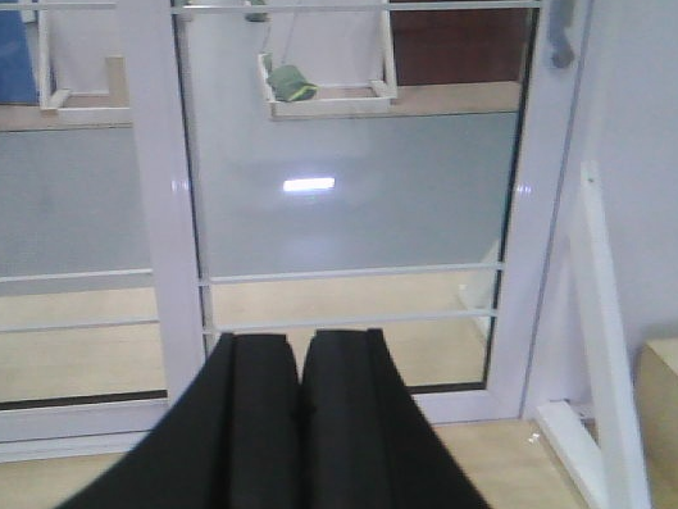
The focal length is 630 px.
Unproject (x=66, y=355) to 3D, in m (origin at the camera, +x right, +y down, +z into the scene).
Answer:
(-0.526, 0.195, 1.204)

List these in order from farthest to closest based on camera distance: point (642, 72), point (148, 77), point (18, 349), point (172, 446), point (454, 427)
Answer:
point (454, 427)
point (18, 349)
point (642, 72)
point (148, 77)
point (172, 446)

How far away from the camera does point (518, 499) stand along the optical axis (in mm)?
1221

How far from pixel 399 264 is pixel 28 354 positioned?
723 mm

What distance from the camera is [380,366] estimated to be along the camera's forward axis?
10.7 cm

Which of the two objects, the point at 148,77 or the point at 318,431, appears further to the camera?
the point at 148,77

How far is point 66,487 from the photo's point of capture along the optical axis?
1.164m

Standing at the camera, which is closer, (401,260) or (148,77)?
(148,77)

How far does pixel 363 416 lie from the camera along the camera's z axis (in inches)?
3.70

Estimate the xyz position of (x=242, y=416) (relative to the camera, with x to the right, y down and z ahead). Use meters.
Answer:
(-0.014, 0.024, 0.094)

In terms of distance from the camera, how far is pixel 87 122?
3.189 ft

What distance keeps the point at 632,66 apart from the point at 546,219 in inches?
11.48

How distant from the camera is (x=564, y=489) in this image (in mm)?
1247

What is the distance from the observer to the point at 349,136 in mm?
1058

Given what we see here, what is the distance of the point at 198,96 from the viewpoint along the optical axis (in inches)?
38.82

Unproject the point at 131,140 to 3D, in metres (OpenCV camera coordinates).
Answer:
(-0.335, -0.184, 0.990)

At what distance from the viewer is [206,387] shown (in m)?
0.098

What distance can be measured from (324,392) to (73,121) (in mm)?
992

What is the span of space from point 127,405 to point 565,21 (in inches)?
41.68

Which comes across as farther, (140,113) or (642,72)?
(642,72)

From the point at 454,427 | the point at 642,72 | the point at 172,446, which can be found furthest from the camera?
the point at 454,427

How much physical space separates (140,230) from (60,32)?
1.124ft

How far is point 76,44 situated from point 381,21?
46.7 centimetres
